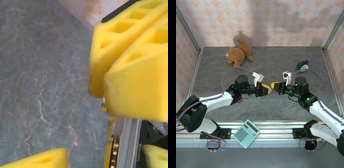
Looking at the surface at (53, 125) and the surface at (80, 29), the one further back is the surface at (80, 29).
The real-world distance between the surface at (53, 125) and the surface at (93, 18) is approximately 40.0 centimetres.
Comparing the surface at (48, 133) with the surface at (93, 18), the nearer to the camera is the surface at (48, 133).
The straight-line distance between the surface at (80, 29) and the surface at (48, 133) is 32.4 centimetres.
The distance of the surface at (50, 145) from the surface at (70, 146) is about 3.4 centimetres.
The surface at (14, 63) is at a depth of 36.3 centimetres.
